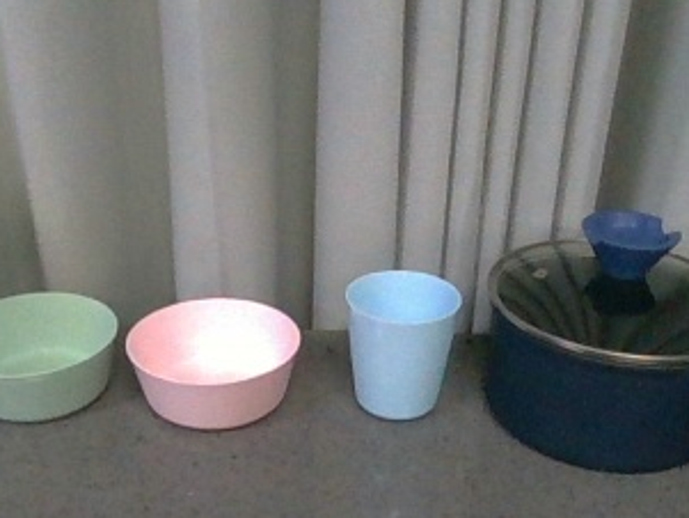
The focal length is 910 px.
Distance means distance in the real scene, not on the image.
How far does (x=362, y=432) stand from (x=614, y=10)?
312mm

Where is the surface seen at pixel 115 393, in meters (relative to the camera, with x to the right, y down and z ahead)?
(-0.158, 0.092, 0.617)

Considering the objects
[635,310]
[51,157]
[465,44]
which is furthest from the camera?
[51,157]

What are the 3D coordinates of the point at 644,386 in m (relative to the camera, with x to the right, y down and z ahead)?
(0.173, 0.074, 0.528)

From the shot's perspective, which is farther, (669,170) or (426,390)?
(669,170)

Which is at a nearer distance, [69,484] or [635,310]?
[69,484]

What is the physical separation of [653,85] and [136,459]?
435 millimetres

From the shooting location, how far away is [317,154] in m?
0.67

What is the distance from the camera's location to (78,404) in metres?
0.59

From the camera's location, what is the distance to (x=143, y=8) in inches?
25.33

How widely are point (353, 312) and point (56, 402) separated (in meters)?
0.20

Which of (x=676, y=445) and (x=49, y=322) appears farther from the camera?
(x=49, y=322)

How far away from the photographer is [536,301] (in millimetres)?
576

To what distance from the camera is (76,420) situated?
23.12 inches

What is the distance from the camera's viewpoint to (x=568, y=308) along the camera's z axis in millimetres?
569

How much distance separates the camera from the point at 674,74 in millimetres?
651

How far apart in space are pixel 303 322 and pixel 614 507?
29.4 cm

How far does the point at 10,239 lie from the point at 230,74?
9.36 inches

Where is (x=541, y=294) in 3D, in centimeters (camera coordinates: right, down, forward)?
(12.4, 2.3, 58.4)

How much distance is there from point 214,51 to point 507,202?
22.8 cm

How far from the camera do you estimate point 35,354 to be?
65.2 centimetres

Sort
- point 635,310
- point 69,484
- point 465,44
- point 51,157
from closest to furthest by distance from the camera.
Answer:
point 69,484, point 635,310, point 465,44, point 51,157

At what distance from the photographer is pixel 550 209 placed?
2.172 feet
